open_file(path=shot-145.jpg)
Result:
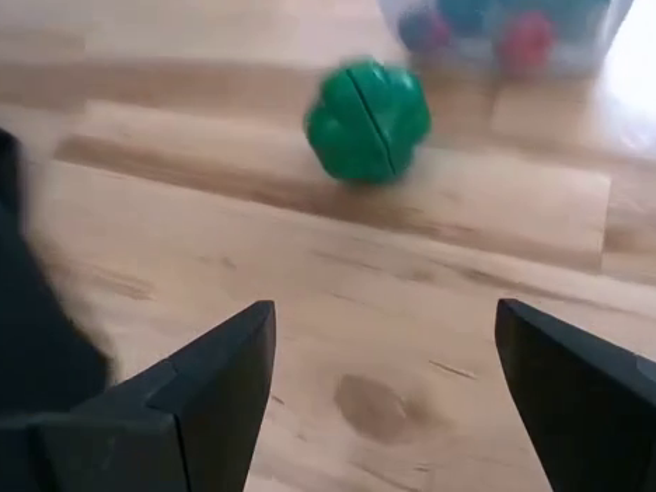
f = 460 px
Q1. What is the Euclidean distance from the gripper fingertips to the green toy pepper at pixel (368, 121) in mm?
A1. 83 millimeters

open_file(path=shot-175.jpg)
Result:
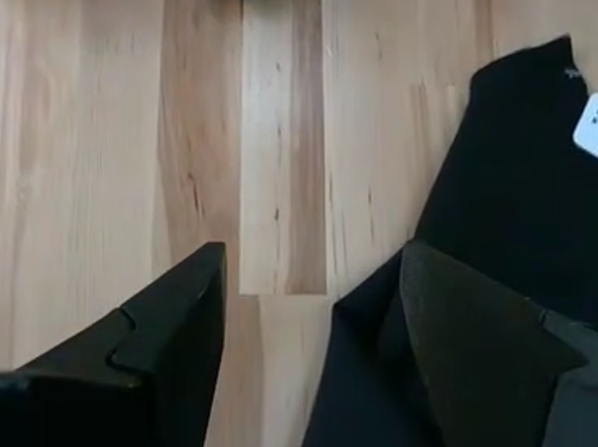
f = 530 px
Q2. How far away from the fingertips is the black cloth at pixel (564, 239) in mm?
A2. 204 millimeters

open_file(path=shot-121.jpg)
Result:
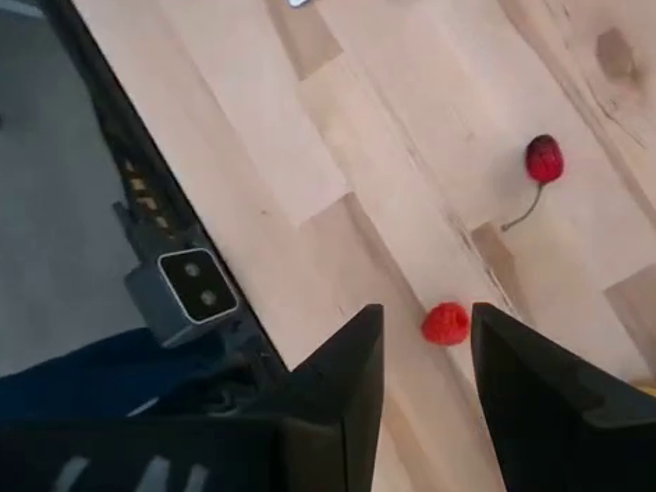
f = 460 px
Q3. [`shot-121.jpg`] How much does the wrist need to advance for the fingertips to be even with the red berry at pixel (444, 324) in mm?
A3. 115 millimeters

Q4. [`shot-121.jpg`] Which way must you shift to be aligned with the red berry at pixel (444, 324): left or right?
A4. Right

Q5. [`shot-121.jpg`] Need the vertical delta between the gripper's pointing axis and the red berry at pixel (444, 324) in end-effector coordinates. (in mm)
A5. 67 millimeters down

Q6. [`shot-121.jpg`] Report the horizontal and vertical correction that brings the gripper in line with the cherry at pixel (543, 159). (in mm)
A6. 67 millimeters to the right, 16 millimeters up

